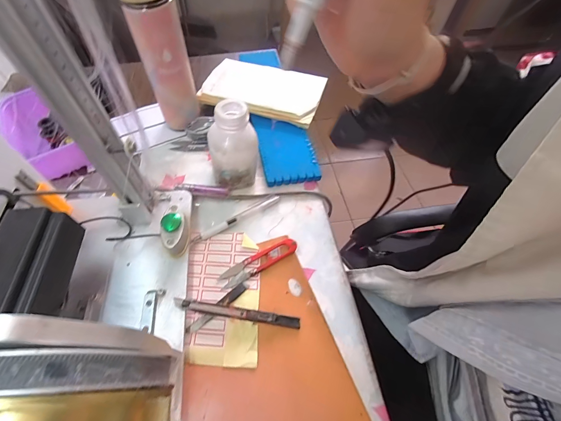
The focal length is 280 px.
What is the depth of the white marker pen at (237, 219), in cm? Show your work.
Edge pixels: (191, 243), (278, 196)
True span across the view ≈ 13.3 cm
Apparent span = √((278 - 191)² + (243 - 196)²) = 99 px
Distance from the camera = focal length · true span / apparent span = 280 · 13.3 / 99 = 37.6 cm
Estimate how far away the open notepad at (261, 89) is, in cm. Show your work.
Edge pixels: (206, 78), (318, 105)
True span across the view ≈ 21.1 cm
Apparent span = √((318 - 206)² + (105 - 78)²) = 115 px
Distance from the camera = focal length · true span / apparent span = 280 · 21.1 / 115 = 51.4 cm
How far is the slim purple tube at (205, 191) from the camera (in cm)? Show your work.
Edge pixels: (174, 188), (229, 193)
True span across the view ≈ 7.8 cm
Apparent span = √((229 - 174)² + (193 - 188)²) = 55 px
Distance from the camera = focal length · true span / apparent span = 280 · 7.8 / 55 = 39.7 cm
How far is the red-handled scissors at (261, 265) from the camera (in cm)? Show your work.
Edge pixels: (218, 282), (292, 239)
True span across the view ≈ 10.4 cm
Apparent span = √((292 - 218)² + (282 - 239)²) = 86 px
Distance from the camera = focal length · true span / apparent span = 280 · 10.4 / 86 = 33.9 cm
